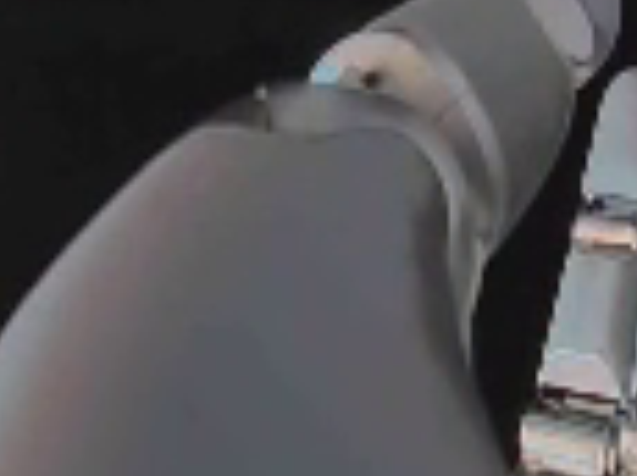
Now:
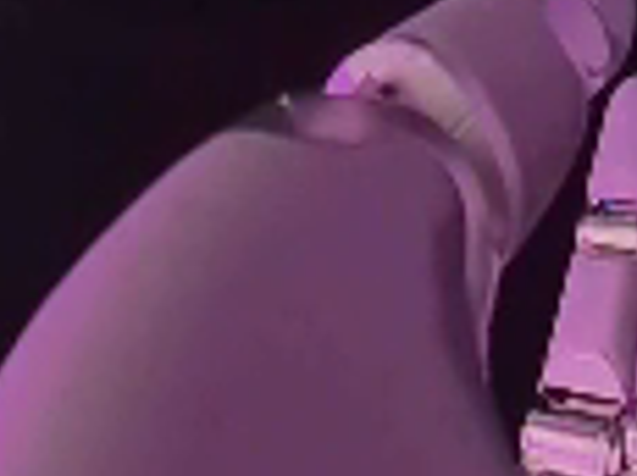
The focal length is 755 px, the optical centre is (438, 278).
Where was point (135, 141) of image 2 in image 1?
[141, 115]
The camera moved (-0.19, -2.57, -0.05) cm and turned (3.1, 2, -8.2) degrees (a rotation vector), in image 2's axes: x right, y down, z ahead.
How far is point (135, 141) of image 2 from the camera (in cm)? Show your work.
In image 1: (141, 115)
Lens distortion: too large to triangulate
Depth by eye ≈ 71.1 cm
